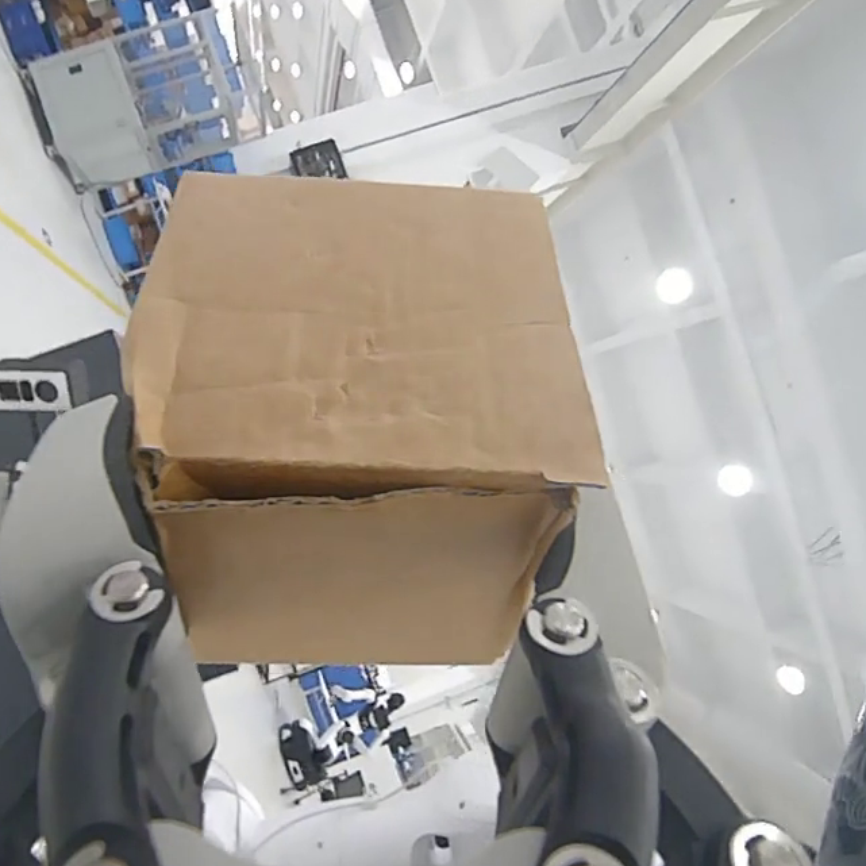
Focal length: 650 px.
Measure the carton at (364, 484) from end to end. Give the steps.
Physical span ~ 10.0 cm
Edges: (363, 661), (367, 182)
Apparent span = sqrt((367 - 363)**2 + (661 - 182)**2) = 479 px
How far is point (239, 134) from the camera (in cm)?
714.1
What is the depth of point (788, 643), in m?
6.499
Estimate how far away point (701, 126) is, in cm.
637.9
